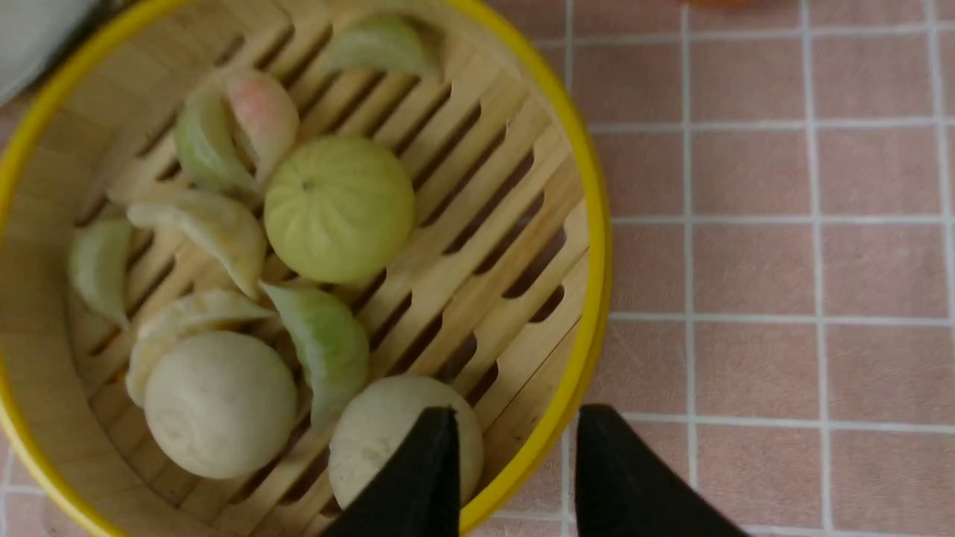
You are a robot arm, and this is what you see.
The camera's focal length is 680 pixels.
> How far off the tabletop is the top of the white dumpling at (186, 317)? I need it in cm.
approx. 5.3 centimeters
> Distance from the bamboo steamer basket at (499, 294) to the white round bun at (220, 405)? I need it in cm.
approx. 10.4 centimeters
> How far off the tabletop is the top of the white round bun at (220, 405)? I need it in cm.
approx. 6.6 centimeters
